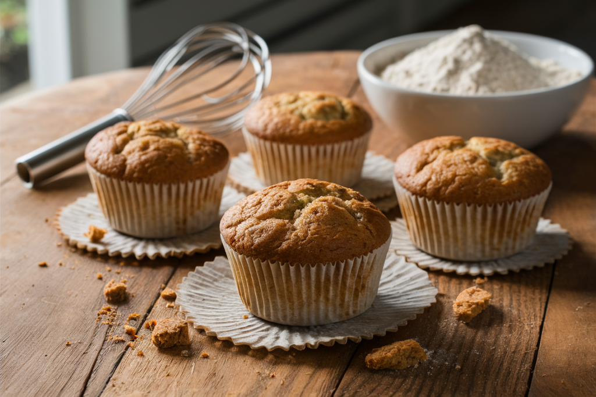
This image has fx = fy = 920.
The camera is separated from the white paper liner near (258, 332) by 40.1 cm.
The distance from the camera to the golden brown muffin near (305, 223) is 39.7 cm.
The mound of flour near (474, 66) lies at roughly 56.4 cm from the camera.
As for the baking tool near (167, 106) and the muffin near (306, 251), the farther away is the baking tool.
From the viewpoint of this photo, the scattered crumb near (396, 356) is 38.0 cm away.
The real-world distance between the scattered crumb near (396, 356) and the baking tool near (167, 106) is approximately 27.1 cm.
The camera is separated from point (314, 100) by 54.5 cm.
